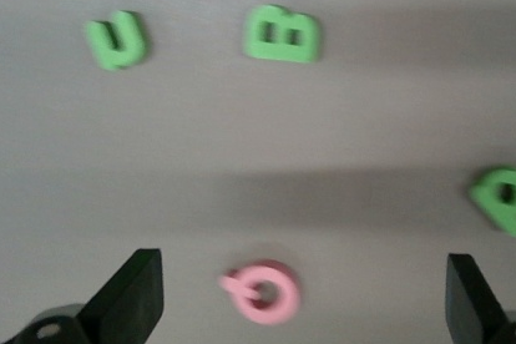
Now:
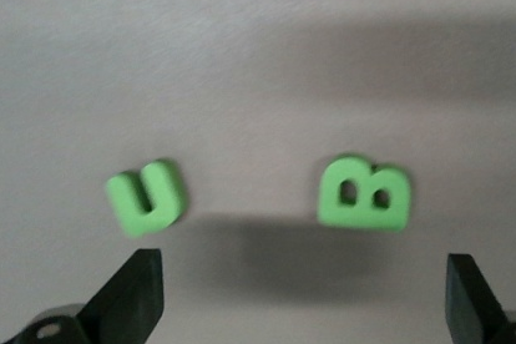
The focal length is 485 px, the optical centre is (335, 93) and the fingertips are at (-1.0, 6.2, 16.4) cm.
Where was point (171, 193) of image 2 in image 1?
[138, 39]
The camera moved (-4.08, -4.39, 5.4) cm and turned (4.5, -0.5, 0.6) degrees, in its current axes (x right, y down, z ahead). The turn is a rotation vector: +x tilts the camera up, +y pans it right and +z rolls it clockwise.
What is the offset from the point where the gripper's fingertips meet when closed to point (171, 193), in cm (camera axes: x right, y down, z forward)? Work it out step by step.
Match in image 1: (138, 39)
Lens distortion: small
Corrected for the turn = (138, 39) rotated by (-4.5, 0.5, -0.6) degrees = (144, 79)
Shift in y = 79 - 193 = -114 px
Pixels from centre = 79 - 93 = -14 px
Depth = (focal length * move down - pixels from centre * move ahead) / shift = (485 * (-4.39) - (-14) * 5.4) / (-114) = (-2129.15 - (-75.6)) / (-114) = -2053.55 / (-114) = 18.0 cm
Right of the camera = (x - centre x) * depth / focal length = (171 - 335) * 18.0 / 485 = -6.1 cm
Down from the camera = (y - centre y) * depth / focal length = (193 - 93) * 18.0 / 485 = 3.7 cm
Offset = (right, down, depth) - fingertips = (-6.1, 3.7, 18.0) - (-1.0, 6.2, 16.4) = (-5.1, -2.5, 1.6) cm
Would the fingertips close on that exact spot? no
